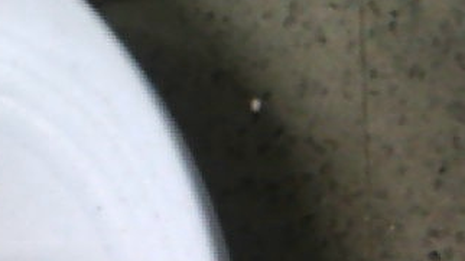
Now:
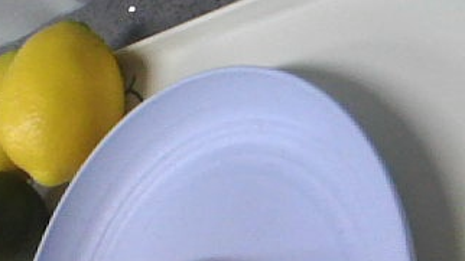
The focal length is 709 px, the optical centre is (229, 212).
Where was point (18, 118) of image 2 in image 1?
out of view
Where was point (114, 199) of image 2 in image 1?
out of view
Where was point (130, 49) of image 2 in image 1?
out of view
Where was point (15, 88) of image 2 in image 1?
out of view
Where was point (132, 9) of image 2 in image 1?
out of view
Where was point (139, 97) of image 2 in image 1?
out of view
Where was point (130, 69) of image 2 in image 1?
out of view
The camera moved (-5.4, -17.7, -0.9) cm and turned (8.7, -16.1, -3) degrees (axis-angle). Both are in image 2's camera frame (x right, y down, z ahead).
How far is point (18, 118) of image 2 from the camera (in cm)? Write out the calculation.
In image 1: out of view, so can't triangulate
Depth ≈ 34.8 cm
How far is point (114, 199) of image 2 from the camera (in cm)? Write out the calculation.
In image 1: out of view, so can't triangulate
Depth ≈ 36.6 cm
